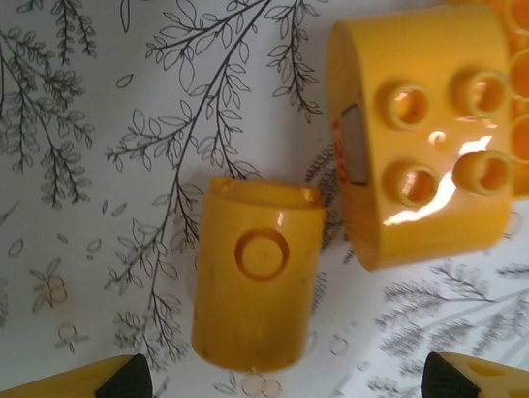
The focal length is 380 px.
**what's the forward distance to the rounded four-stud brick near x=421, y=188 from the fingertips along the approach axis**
8 mm.

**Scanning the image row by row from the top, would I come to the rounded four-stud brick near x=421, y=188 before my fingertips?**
Yes.

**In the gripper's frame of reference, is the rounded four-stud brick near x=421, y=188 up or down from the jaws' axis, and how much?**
45 mm up.

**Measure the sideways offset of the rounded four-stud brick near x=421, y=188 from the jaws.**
29 mm right.

